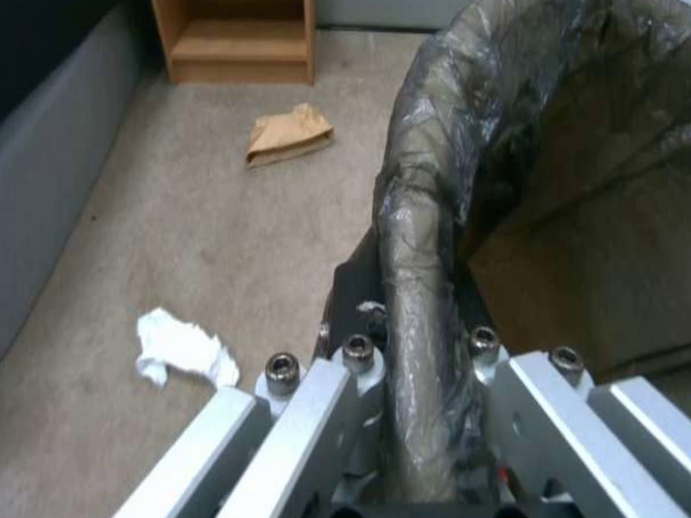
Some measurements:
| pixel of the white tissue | (x=183, y=349) |
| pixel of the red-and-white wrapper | No red-and-white wrapper in this image |
